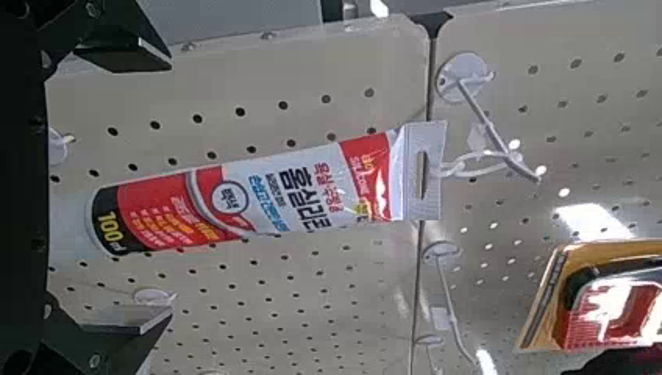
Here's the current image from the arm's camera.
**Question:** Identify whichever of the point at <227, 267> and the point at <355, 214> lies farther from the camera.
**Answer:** Checking the point at <227, 267> against the point at <355, 214>, the farther from the camera turns out to be the point at <227, 267>.

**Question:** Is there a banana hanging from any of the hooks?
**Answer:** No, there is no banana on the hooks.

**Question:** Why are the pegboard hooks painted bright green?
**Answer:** The pegboard hooks are not green; they are white.

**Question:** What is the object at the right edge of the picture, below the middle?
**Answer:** It is a packaged item with red and black parts in a yellow-orange package.

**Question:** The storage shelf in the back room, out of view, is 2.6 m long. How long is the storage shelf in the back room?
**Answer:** 2.6 m

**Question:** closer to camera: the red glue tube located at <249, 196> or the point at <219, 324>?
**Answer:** Comparing how far the red glue tube located at <249, 196> and the point at <219, 324> are from the camera, the nearer is the red glue tube located at <249, 196>.

